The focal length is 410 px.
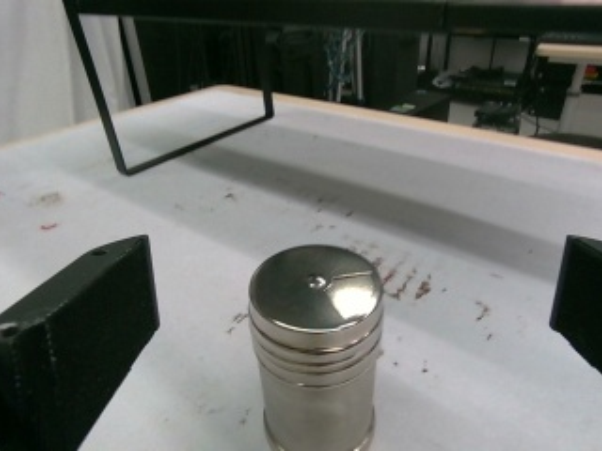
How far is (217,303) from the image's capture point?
0.23 meters

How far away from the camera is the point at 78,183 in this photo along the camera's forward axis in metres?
0.38

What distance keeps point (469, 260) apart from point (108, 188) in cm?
30.2

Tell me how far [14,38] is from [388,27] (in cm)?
169.3

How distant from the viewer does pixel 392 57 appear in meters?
2.25

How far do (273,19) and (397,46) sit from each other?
2252 millimetres

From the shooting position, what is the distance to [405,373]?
0.19 metres

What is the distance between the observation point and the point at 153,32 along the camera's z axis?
1.81 meters

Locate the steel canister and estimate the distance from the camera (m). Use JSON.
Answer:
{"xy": [316, 342], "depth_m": 0.110}

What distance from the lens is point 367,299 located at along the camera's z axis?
0.12m

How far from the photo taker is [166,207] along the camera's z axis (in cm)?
33.1

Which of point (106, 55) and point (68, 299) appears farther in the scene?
point (106, 55)

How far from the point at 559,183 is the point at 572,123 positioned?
4.742 feet

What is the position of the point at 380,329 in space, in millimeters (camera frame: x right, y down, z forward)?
(24, 31, 122)

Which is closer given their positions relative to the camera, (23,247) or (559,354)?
(559,354)

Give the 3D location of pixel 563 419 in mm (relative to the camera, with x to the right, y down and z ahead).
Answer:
(108, 80, 163)

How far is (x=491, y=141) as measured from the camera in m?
0.42

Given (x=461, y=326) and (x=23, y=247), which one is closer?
(x=461, y=326)
